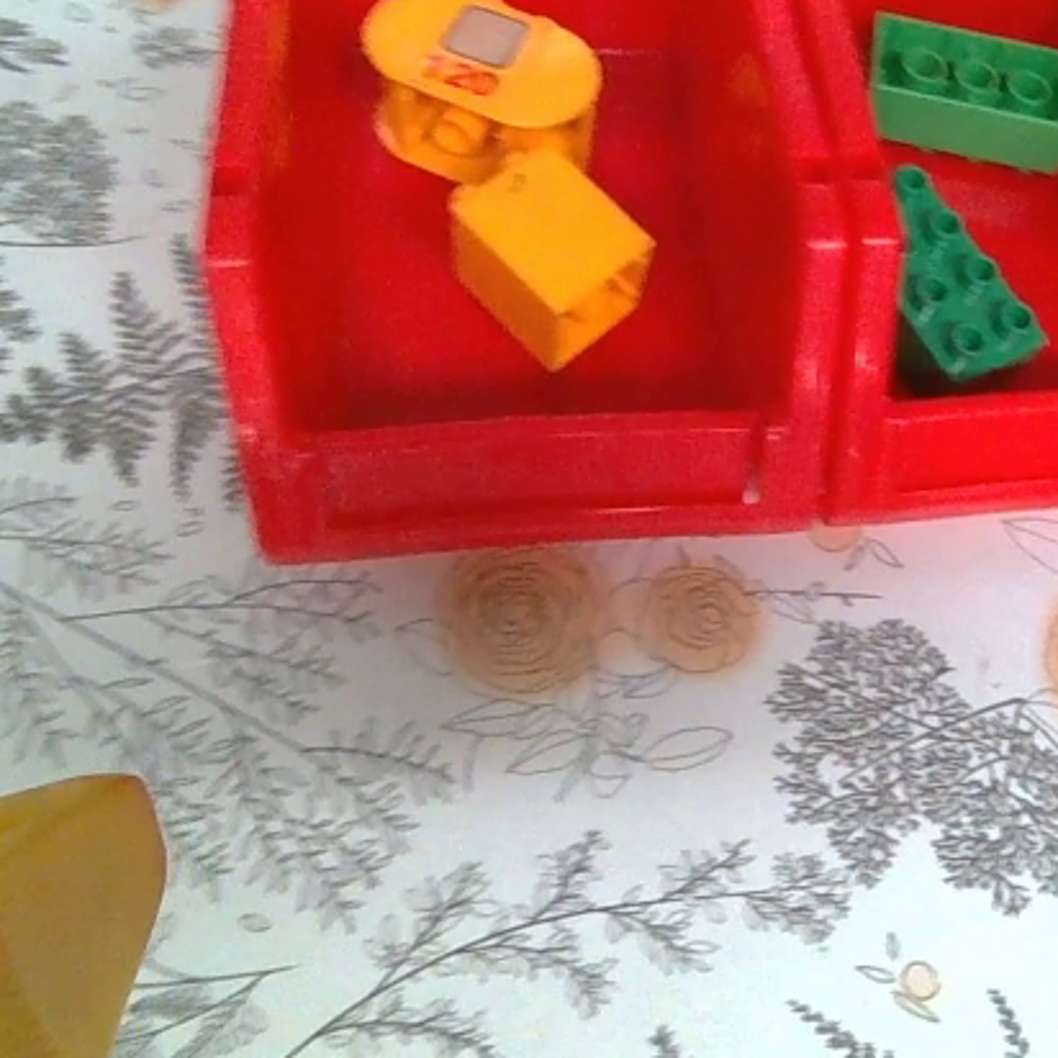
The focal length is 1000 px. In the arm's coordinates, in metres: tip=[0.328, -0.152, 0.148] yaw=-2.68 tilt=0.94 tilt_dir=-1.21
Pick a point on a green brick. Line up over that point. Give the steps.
Green brick: pixel (956, 91)
Spot straight below the gripper: (570, 905)
Offset right in the image ≈ 0.107 m
Offset up in the image ≈ 0.217 m
Image right, in the arm's axes = (cos(yaw), sin(yaw)) = (cos(-2.68), sin(-2.68)) = (-0.895, -0.445)
Image up, in the arm's axes = (-sin(yaw), cos(yaw)) = (0.445, -0.895)
Move = offset right * image right + offset up * image up = 0.107 * (-0.895, -0.445) + 0.217 * (0.445, -0.895) = (0.001, -0.242) m
Target = tip + move = (0.328, -0.152) + (0.001, -0.242) = (0.329, -0.394) m
Distance to move = sqrt(0.001^2 + (-0.242)^2) = 0.242 m
Lined up before moving (within 0.02 m)? 0.242 >= 0.02, so no
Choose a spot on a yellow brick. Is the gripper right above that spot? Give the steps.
Yellow brick: pixel (545, 250)
Spot straight below the gripper: (570, 905)
Offset right in the image ≈ -0.012 m
Offset up in the image ≈ 0.140 m
Image right, in the arm's axes = (cos(yaw), sin(yaw)) = (cos(-2.68), sin(-2.68)) = (-0.895, -0.445)
Image up, in the arm's axes = (-sin(yaw), cos(yaw)) = (0.445, -0.895)
Move = offset right * image right + offset up * image up = -0.012 * (-0.895, -0.445) + 0.140 * (0.445, -0.895) = (0.073, -0.120) m
Target = tip + move = (0.328, -0.152) + (0.073, -0.120) = (0.401, -0.272) m
Distance to move = sqrt(0.073^2 + (-0.120)^2) = 0.140 m
Lined up (within 0.02 m)? 0.140 >= 0.02, so no
